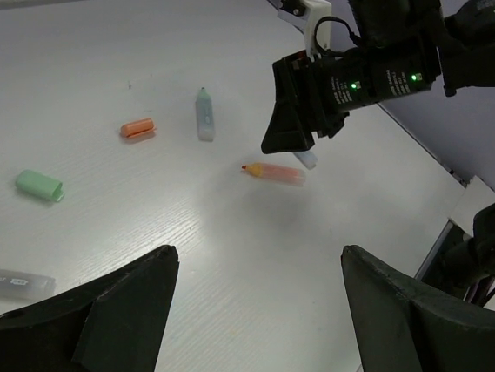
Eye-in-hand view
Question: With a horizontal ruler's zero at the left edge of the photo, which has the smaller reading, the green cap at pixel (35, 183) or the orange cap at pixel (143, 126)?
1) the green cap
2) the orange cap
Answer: 1

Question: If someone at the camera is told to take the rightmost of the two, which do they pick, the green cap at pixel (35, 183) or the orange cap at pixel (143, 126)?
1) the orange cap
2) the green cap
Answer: 1

